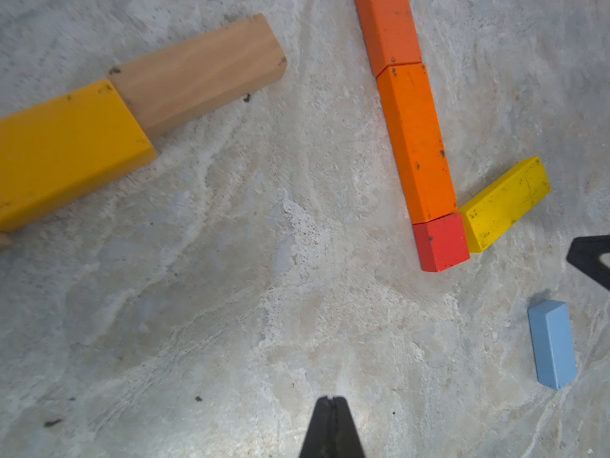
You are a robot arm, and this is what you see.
Looking at the picture, what's the actual width of the small red block?
Options: 6.4 cm | 3.3 cm
3.3 cm

